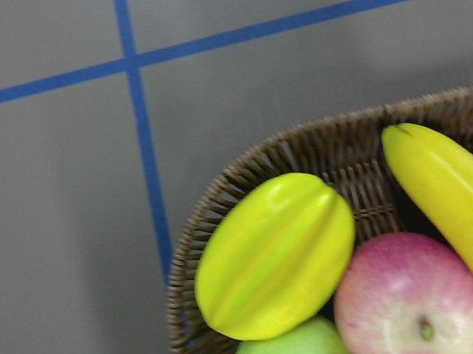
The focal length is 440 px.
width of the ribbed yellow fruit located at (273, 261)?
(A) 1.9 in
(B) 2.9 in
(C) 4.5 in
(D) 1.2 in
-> B
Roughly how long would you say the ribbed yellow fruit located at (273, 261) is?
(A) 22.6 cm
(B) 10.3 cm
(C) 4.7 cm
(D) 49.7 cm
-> B
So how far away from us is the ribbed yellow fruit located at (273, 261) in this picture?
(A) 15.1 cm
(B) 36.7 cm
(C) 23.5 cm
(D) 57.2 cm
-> C
